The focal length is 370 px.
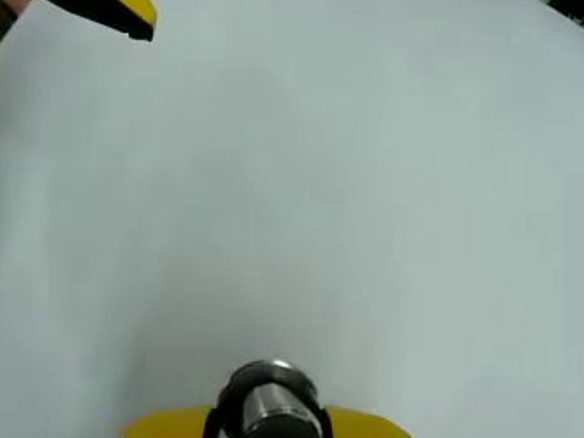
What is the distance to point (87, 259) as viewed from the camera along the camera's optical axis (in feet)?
0.469

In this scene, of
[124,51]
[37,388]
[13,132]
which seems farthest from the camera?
[124,51]

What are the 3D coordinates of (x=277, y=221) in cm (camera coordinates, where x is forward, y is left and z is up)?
(15.9, 0.6, -0.1)

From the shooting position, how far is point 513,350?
0.499 feet

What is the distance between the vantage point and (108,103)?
172 mm

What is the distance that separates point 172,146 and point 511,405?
8.24 inches

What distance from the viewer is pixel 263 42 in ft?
0.642

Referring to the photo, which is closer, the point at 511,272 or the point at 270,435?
the point at 270,435

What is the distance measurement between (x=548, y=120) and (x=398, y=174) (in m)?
0.144

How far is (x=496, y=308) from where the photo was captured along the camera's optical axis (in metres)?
0.158

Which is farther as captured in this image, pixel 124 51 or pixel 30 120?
pixel 124 51

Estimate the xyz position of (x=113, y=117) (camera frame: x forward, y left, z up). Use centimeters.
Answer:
(16.9, 9.0, 5.4)

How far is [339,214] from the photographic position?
16.4 cm

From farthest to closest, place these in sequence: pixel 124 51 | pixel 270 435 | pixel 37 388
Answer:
pixel 124 51 > pixel 37 388 > pixel 270 435

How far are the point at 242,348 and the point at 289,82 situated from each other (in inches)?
5.26

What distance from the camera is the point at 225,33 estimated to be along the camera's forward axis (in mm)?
196

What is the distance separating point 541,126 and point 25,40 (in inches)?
14.10

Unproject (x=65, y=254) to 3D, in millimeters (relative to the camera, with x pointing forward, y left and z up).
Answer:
(142, 101, -14)

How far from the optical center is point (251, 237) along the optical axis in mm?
155

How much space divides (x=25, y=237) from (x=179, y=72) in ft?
0.384

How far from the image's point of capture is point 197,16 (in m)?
0.200

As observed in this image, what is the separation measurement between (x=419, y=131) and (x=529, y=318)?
4.49 inches

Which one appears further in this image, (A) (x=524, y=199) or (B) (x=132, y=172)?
(A) (x=524, y=199)
